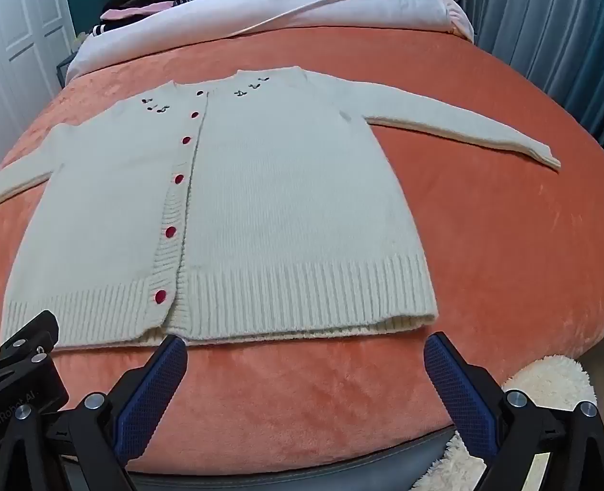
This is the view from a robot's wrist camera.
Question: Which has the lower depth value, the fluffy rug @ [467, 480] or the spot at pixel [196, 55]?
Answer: fluffy rug @ [467, 480]

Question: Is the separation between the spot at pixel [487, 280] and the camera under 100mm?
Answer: Nope.

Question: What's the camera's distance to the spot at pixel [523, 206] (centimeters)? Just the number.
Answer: 31.3

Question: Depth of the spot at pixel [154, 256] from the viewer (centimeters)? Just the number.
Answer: 24.7

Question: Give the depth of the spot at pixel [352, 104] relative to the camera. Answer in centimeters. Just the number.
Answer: 41.2

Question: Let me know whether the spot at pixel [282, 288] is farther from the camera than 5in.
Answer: Yep.

